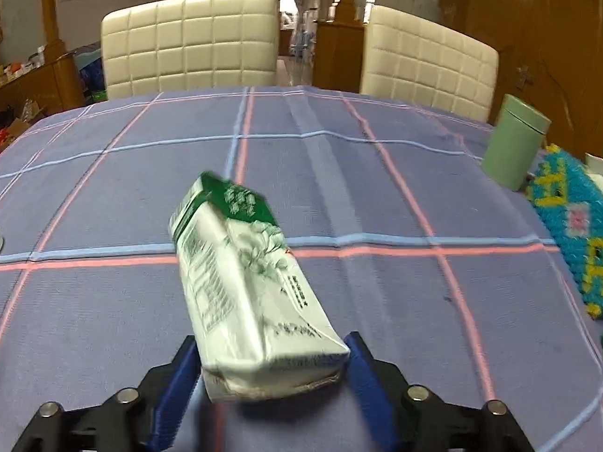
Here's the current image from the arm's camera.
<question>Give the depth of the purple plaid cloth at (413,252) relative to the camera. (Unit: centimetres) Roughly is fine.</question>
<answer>Around 18 cm.</answer>
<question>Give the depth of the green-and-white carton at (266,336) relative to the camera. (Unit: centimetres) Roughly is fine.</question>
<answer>Around 9 cm.</answer>
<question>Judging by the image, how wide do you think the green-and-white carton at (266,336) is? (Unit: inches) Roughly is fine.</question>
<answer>Looks like 2 in.</answer>
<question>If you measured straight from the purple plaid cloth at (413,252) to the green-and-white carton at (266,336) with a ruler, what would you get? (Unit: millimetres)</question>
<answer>139 mm</answer>
